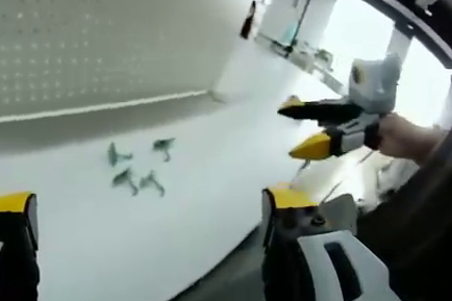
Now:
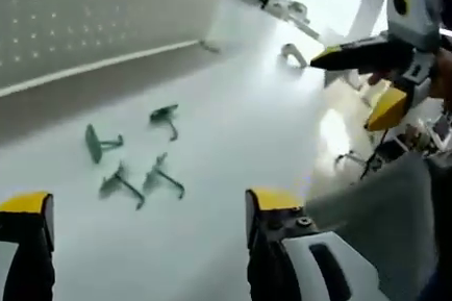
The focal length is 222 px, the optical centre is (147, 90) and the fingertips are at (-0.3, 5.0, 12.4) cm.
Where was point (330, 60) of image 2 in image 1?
[295, 111]
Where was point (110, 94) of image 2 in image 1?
[127, 126]
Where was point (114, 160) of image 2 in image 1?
[123, 169]
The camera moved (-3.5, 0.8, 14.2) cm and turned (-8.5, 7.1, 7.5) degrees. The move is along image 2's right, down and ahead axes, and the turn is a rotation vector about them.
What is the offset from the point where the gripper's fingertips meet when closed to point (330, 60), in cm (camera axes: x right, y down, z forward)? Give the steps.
Match in image 1: (295, 111)
Lens distortion: too large to triangulate
Depth by eye: about 18.8 cm
Right of the camera: about 21.1 cm
Down from the camera: about -3.4 cm
Offset = (right, down, depth) - fingertips = (21.1, -3.4, 18.8) - (-0.3, 5.0, 12.4) = (21.4, -8.4, 6.4) cm
Between the fingers? no
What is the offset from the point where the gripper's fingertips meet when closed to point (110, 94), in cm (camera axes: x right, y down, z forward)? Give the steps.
Match in image 1: (127, 126)
Lens distortion: small
Corrected for the turn = (127, 126) rotated by (8.5, -7.1, -7.5) degrees = (102, 97)
Shift in x = 102 - 110 = -8 px, too small to triangulate
Depth by eye: about 31.5 cm
Right of the camera = (x - centre x) * depth / focal length = (110 - 147) * 31.5 / 222 = -5.2 cm
Down from the camera = (y - centre y) * depth / focal length = (94 - 90) * 31.5 / 222 = 0.6 cm
Offset = (right, down, depth) - fingertips = (-5.2, 0.6, 31.5) - (-0.3, 5.0, 12.4) = (-4.9, -4.4, 19.1) cm
Between the fingers? no
